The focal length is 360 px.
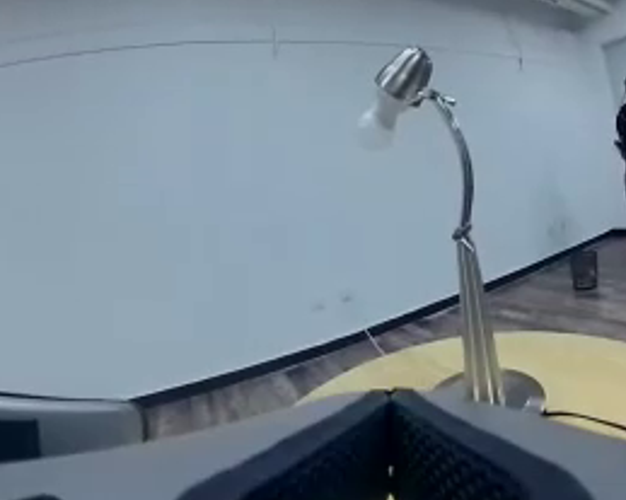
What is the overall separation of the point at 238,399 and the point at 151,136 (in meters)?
1.641

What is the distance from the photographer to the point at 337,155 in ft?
8.156

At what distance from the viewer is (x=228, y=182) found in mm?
2287

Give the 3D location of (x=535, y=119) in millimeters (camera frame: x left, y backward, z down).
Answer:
(-2185, -3042, -1292)

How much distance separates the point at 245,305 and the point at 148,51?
1.722m

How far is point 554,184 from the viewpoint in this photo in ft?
10.272

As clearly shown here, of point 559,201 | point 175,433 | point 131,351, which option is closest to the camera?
point 175,433

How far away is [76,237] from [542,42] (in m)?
4.576

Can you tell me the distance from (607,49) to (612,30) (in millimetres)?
244

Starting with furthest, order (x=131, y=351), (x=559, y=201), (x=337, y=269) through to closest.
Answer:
(x=559, y=201) > (x=337, y=269) > (x=131, y=351)

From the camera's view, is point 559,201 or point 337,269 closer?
point 337,269

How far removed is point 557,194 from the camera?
3146 mm

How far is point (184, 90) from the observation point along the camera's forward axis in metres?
2.178

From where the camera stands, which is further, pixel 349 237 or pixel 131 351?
pixel 349 237

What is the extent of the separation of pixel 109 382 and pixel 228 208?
4.241ft

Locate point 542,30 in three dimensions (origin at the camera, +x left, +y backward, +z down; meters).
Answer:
(-2.489, -3.105, -2.458)

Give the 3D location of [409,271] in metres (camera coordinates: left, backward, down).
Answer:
(-0.722, -2.686, 0.172)

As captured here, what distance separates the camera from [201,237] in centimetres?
225.9

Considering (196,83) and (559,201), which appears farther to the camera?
(559,201)

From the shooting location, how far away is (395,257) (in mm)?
2643

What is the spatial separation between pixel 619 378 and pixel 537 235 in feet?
10.591

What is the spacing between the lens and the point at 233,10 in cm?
221.9

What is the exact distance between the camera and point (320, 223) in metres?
2.472
